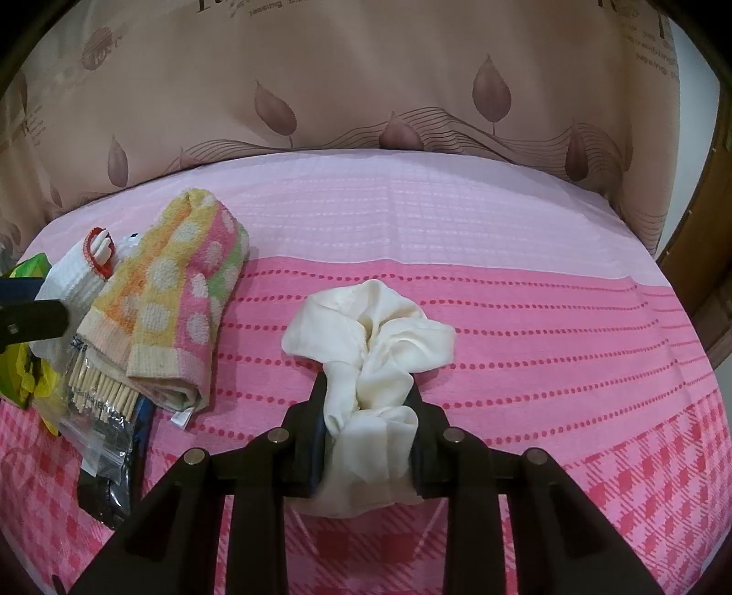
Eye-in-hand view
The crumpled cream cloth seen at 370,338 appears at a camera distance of 10.2 centimetres.
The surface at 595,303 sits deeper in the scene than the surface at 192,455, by 9.9 centimetres.
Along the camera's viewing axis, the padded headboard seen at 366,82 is 22.8 centimetres out.
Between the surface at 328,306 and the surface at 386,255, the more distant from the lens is the surface at 386,255.
